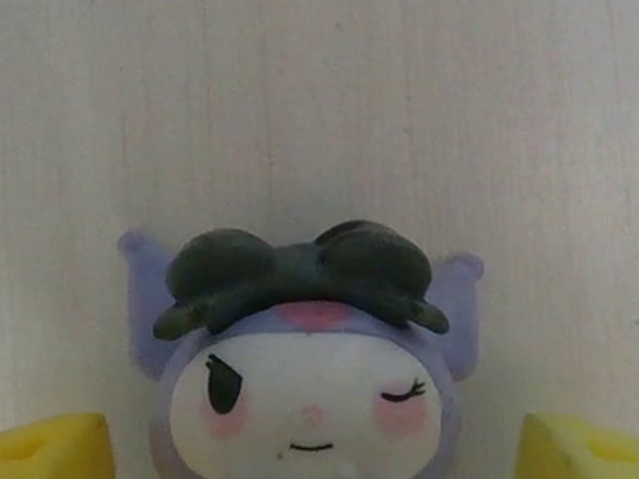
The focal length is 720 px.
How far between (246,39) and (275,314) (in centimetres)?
4.5

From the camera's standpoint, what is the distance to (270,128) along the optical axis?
0.340 ft

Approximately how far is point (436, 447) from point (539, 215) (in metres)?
0.042

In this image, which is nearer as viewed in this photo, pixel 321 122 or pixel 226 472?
pixel 226 472

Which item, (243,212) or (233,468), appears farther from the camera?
(243,212)

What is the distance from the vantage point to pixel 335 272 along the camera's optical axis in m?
0.084

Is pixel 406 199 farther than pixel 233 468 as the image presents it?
Yes

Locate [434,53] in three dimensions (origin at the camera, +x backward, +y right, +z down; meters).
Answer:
(-0.105, 0.017, -0.028)

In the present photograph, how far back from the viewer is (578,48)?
107mm

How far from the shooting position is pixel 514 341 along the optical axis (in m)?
0.106

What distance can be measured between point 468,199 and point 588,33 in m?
0.031

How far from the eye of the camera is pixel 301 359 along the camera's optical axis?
0.077 metres

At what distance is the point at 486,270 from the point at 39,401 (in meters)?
0.067

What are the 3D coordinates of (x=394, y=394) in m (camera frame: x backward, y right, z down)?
(-0.078, 0.008, 0.017)

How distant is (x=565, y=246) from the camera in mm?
107

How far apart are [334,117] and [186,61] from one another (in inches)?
0.91

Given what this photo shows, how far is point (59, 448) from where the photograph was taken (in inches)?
3.17

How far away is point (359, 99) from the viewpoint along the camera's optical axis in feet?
0.343

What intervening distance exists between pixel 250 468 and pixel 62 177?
50 mm

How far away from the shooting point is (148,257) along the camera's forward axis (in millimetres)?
97

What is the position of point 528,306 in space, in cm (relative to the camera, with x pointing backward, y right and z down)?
(-10.6, 3.1, 1.0)
